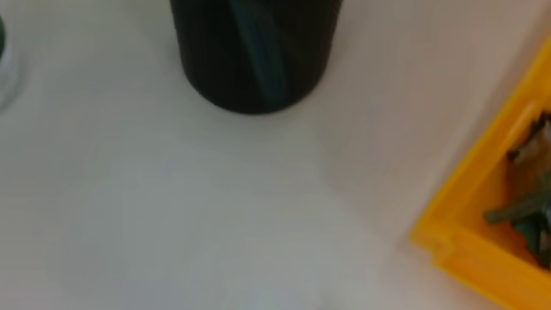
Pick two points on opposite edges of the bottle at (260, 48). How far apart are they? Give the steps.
True span ≈ 7.3 cm
Edge pixels: (180, 48), (330, 48)
Span in the image = 330 − 180 = 150 px
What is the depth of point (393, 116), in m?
0.306
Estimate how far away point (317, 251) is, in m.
0.284
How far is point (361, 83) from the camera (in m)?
0.312
